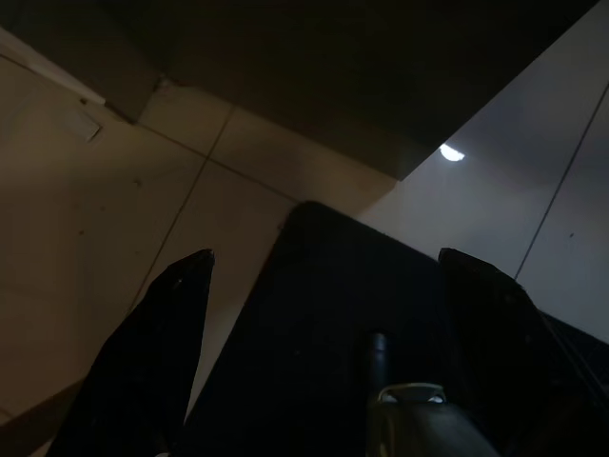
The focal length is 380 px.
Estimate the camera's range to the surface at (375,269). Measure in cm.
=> roughly 68.2 cm
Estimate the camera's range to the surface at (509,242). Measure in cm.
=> roughly 66.9 cm
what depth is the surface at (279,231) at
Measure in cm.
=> roughly 70.4 cm
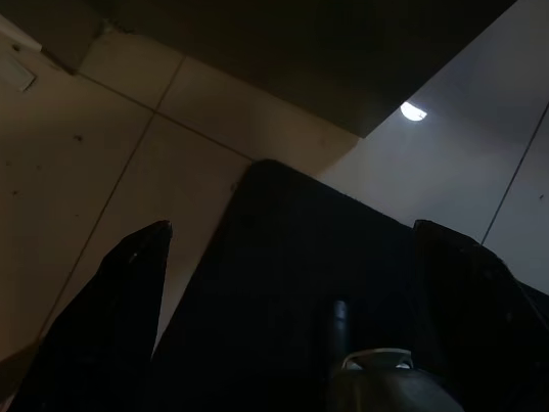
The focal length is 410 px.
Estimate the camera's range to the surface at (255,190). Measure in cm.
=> roughly 69.8 cm
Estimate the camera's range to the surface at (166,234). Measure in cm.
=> roughly 10.6 cm
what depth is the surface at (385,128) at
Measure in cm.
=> roughly 69.6 cm
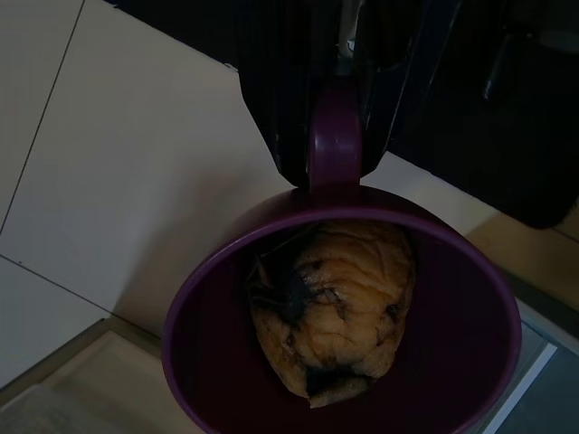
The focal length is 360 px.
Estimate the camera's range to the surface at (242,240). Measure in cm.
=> roughly 7.6 cm
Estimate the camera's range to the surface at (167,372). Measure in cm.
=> roughly 10.6 cm
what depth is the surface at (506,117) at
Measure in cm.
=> roughly 65.3 cm
